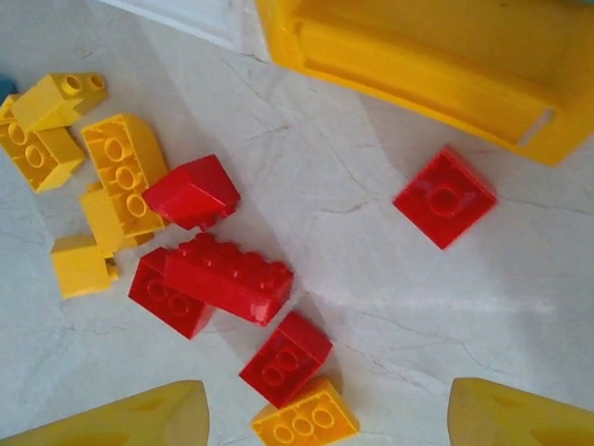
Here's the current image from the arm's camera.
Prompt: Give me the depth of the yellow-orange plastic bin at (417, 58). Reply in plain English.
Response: The z-distance from the camera to the yellow-orange plastic bin at (417, 58) is 158 millimetres.

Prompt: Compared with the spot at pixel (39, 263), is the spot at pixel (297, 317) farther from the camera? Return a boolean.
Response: false

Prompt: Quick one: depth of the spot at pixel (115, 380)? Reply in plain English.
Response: The depth of the spot at pixel (115, 380) is 347 millimetres.

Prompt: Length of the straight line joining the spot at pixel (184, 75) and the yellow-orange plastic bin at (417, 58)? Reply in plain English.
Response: The distance of the spot at pixel (184, 75) from the yellow-orange plastic bin at (417, 58) is about 134 millimetres.

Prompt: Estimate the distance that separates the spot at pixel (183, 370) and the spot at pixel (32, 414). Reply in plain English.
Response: The vector from the spot at pixel (183, 370) to the spot at pixel (32, 414) has a length of 191 millimetres.

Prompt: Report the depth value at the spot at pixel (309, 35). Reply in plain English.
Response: The z-distance from the camera to the spot at pixel (309, 35) is 167 millimetres.

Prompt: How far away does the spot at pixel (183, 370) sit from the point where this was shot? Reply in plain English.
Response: The estimated depth of the spot at pixel (183, 370) from the camera is 315 millimetres.

